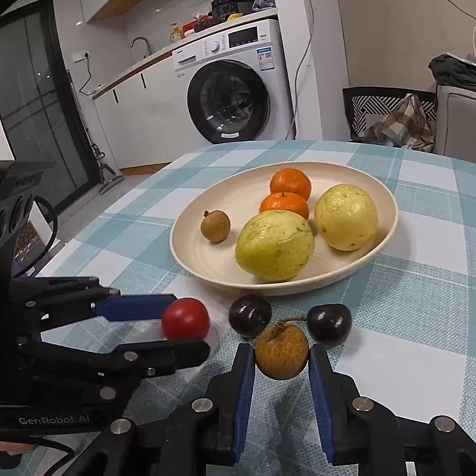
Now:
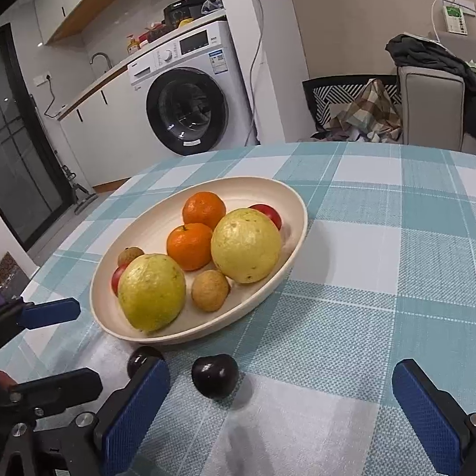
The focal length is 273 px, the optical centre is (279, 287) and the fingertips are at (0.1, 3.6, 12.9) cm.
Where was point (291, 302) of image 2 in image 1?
[383, 271]
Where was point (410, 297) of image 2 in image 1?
out of view
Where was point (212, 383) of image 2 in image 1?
[332, 329]
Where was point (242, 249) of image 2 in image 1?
[354, 217]
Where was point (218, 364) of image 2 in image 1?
[335, 313]
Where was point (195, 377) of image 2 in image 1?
[312, 323]
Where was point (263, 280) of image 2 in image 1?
[362, 249]
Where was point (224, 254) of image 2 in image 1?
[336, 220]
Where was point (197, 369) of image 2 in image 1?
[313, 316]
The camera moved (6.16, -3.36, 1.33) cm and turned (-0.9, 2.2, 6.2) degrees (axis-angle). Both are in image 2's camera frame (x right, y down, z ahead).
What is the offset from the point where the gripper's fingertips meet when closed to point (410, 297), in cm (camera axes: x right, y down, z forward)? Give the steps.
Match in image 1: out of view, so can't triangulate
Estimated depth ≈ 16.7 cm
Right of the camera ≈ 8.7 cm
Down from the camera ≈ 0.7 cm
From the fingertips = (right, down, depth) - fingertips = (8.7, 0.7, 16.7) - (0.1, 3.6, 12.9) = (8.6, -2.9, 3.8) cm
Between the fingers? no
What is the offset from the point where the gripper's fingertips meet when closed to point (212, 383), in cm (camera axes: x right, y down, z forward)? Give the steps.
Match in image 1: (332, 329)
Lens distortion: small
With the camera's turn undone = (332, 329) rotated by (0.9, -2.2, -6.2) degrees = (325, 319)
Shift in x = 325 - 212 = 113 px
Pixels from centre = 325 - 279 = 46 px
Depth = (focal length × move right - pixels from centre × move ahead) / shift = (273 × 6.16 - 46 × 1.33) / 113 = (1681.68 - 61.18) / 113 = 1620.5 / 113 = 14.3 cm
Right of the camera ≈ -3.7 cm
Down from the camera ≈ 5.4 cm
From the fingertips = (right, down, depth) - fingertips = (-3.7, 5.4, 14.3) - (0.1, 3.6, 12.9) = (-3.8, 1.8, 1.4) cm
Between the fingers? no
